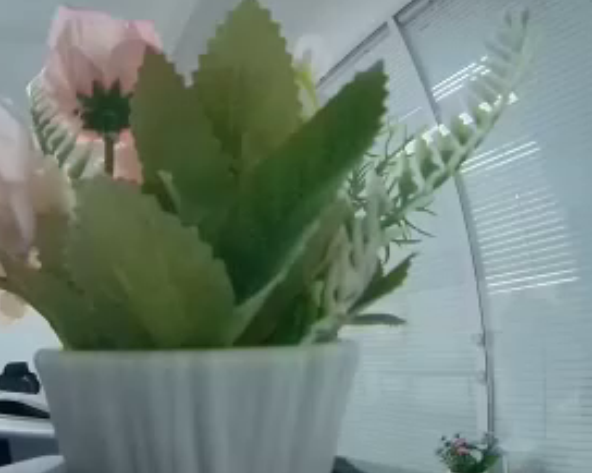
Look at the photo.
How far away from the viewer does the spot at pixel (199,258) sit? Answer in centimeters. About 7.2 centimeters
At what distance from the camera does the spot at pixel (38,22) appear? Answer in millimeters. About 1724 millimeters
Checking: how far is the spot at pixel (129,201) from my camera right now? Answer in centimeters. About 6.9 centimeters
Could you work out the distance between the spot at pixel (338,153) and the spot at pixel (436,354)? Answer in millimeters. About 1121 millimeters
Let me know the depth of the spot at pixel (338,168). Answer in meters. About 0.085 meters
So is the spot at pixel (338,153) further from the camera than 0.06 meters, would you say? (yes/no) Yes
